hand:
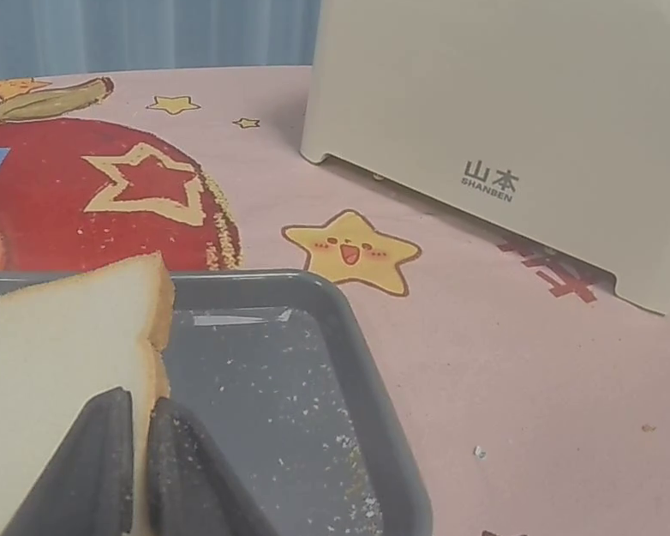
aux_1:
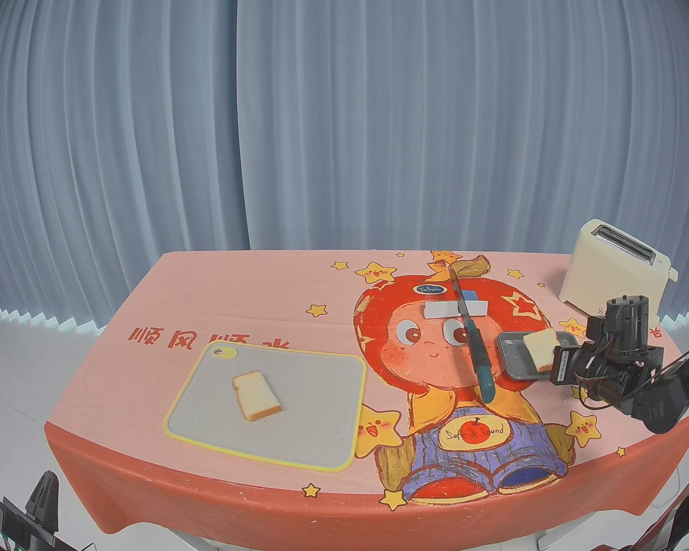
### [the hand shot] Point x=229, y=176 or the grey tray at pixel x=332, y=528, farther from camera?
Point x=229, y=176 is farther.

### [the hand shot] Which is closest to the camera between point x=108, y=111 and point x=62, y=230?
point x=62, y=230

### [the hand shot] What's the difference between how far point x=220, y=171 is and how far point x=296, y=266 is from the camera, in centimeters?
Point x=220, y=171 is 5.1 cm farther back.

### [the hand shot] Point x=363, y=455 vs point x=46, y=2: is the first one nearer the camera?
Yes.

